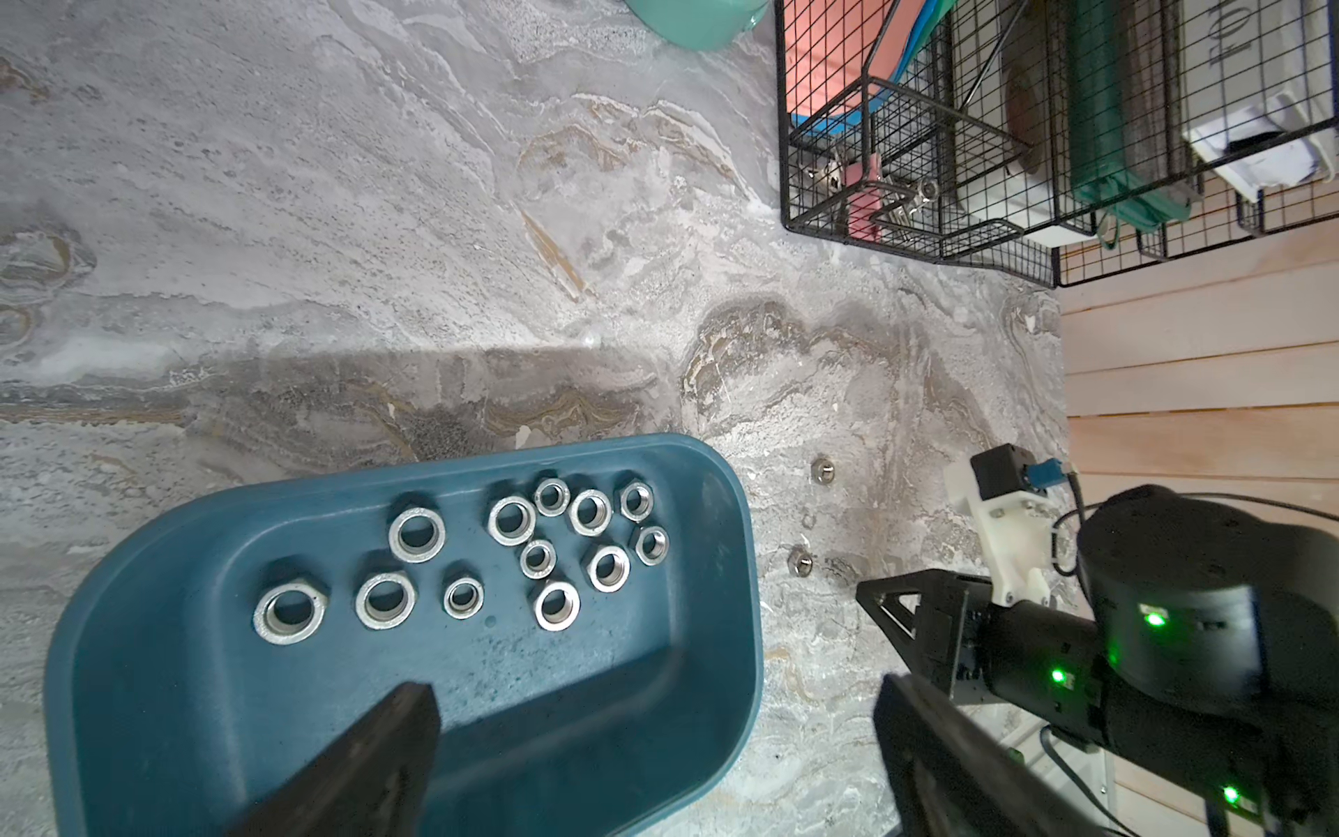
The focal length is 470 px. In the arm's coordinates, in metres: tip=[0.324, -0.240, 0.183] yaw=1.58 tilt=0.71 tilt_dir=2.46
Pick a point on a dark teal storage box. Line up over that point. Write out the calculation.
Dark teal storage box: pixel (597, 722)
Going straight down, the gripper lands at: (502, 550)
Error right in the picture ≈ 0.052 m
Error up in the picture ≈ -0.091 m
Picture right, in the arm's axes = (cos(yaw), sin(yaw)) = (cos(1.58), sin(1.58)) = (-0.009, 1.000)
Picture up, in the arm's axes = (-sin(yaw), cos(yaw)) = (-1.000, -0.009)
Move = error right · picture right + error up · picture up = 0.052 · (-0.009, 1.000) + (-0.091) · (-1.000, -0.009) = (0.091, 0.053) m
Goal = tip + move = (0.324, -0.240) + (0.091, 0.053) = (0.415, -0.187) m
Length of the move = √(0.091² + 0.053²) = 0.105 m
Already lined up (within 0.02 m)? 0.105 ≥ 0.02, so no
